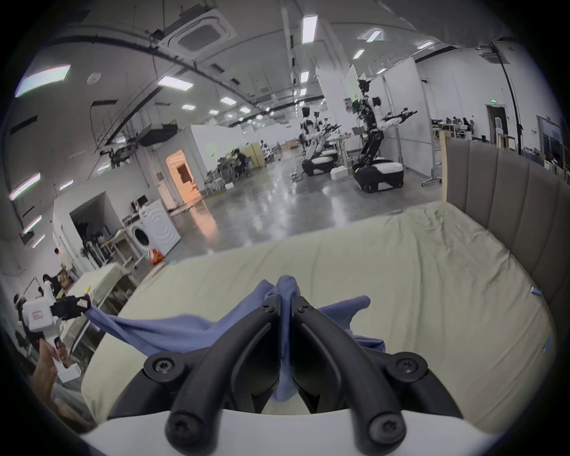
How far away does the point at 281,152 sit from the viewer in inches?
270.50

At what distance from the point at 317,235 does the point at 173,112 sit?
9.002 meters

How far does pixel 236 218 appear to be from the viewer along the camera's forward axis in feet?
9.445

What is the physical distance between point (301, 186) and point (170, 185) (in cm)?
652.8

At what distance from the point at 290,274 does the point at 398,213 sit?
601mm

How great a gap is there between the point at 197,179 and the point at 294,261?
23.936ft

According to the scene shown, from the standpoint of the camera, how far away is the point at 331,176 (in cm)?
302.0

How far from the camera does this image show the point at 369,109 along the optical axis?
5.167 ft

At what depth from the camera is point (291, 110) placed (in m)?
6.284

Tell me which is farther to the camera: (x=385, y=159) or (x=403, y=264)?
(x=385, y=159)

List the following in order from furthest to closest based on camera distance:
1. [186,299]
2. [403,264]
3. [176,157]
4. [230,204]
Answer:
[176,157], [230,204], [186,299], [403,264]

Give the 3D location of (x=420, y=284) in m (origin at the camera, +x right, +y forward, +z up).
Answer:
(0.393, 0.368, -0.163)

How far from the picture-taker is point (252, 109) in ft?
21.109

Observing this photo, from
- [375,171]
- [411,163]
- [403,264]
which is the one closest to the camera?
[403,264]

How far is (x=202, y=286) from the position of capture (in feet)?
2.232

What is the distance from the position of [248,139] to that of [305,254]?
24.791 feet

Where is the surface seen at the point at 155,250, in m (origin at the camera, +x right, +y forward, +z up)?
(-2.069, 2.175, -0.360)

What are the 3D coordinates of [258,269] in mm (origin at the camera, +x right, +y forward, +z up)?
(-111, 681, -172)

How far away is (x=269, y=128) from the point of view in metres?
6.597

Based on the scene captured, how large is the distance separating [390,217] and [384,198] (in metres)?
1.380

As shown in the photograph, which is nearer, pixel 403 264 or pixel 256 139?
pixel 403 264

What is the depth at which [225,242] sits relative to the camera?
214.9 cm

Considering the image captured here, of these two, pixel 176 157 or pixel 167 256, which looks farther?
pixel 176 157
